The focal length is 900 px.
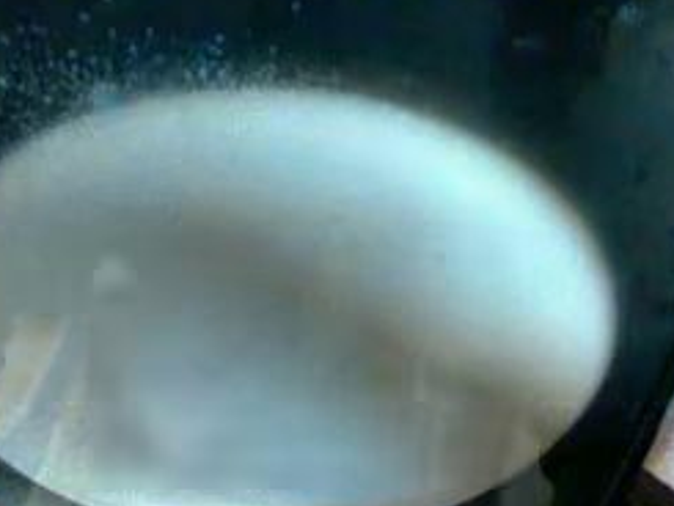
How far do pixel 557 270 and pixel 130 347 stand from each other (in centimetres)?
3.3

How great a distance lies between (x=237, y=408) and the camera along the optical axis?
0.245 ft

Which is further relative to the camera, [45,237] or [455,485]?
[455,485]

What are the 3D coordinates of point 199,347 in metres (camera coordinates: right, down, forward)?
(-0.011, 0.007, 0.070)

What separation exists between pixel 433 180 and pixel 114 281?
0.02 m

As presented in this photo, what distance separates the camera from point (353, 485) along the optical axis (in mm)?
82

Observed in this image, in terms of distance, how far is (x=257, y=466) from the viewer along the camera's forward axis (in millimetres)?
80

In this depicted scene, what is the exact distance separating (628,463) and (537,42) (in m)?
0.04

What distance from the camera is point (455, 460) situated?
81mm

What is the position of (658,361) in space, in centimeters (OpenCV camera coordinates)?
(2.5, 0.8, 7.3)

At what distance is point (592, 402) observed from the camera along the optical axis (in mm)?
76

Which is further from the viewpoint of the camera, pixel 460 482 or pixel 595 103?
pixel 460 482

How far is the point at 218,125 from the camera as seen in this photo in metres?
0.06

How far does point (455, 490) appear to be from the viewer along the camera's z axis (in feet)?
0.27

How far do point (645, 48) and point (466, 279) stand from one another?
21 mm

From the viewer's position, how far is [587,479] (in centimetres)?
8.3

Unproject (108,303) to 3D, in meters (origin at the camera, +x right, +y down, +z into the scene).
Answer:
(-0.017, 0.004, 0.066)

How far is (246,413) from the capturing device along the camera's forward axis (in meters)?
0.07

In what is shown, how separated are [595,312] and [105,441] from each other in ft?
0.14

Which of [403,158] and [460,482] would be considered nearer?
[403,158]
